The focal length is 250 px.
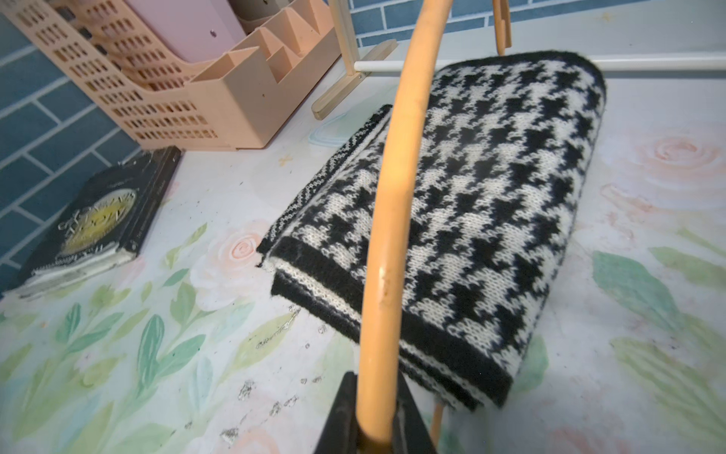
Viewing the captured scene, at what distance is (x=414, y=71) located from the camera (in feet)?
0.25

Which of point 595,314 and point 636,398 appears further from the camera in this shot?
point 595,314

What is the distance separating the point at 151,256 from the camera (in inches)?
11.55

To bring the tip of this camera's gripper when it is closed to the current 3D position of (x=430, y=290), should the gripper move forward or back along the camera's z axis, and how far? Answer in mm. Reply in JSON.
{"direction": "forward", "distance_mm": 42}

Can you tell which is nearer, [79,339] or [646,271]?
[646,271]

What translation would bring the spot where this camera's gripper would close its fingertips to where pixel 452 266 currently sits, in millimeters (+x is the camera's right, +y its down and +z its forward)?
(47, -34, 47)

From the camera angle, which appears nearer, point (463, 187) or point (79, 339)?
point (463, 187)

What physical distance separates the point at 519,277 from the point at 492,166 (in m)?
0.07

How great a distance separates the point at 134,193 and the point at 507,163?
462mm

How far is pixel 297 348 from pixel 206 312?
10.1 cm

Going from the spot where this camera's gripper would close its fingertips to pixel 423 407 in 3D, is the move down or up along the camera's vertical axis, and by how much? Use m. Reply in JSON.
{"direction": "down", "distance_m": 0.042}

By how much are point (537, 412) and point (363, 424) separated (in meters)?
0.12

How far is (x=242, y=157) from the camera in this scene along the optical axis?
37.5cm

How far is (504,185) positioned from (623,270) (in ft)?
0.30

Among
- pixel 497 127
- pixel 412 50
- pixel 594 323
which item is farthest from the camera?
pixel 497 127

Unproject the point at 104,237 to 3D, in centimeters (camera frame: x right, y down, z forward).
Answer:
(-31.9, 0.1, 30.9)

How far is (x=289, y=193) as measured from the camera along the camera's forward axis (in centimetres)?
29.7

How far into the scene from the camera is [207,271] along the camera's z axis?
0.26 meters

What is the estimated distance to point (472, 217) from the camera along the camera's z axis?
15.6cm

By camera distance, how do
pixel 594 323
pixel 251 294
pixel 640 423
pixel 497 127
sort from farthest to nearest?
pixel 251 294 > pixel 497 127 > pixel 594 323 > pixel 640 423

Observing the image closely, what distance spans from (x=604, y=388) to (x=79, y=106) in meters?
0.71

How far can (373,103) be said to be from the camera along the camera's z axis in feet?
1.22

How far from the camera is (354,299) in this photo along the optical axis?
14.5 centimetres

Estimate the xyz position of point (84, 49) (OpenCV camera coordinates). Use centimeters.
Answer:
(-38.3, -23.6, 34.7)

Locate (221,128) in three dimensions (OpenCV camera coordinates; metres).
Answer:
(-0.210, -0.144, 0.369)

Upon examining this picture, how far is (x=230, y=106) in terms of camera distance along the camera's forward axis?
12.93 inches

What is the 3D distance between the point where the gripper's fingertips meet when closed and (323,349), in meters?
0.09
